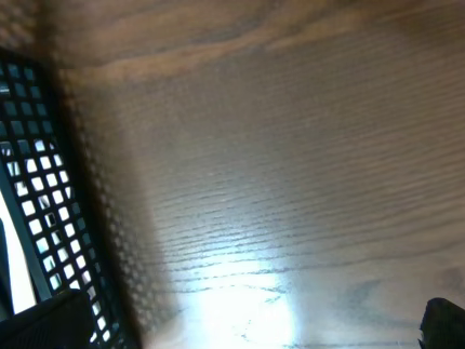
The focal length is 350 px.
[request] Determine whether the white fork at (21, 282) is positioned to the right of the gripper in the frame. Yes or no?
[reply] No.
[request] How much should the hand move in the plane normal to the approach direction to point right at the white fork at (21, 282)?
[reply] Left by 19.7cm, down by 11.9cm.
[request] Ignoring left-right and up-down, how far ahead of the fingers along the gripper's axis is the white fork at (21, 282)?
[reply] 16.2cm.
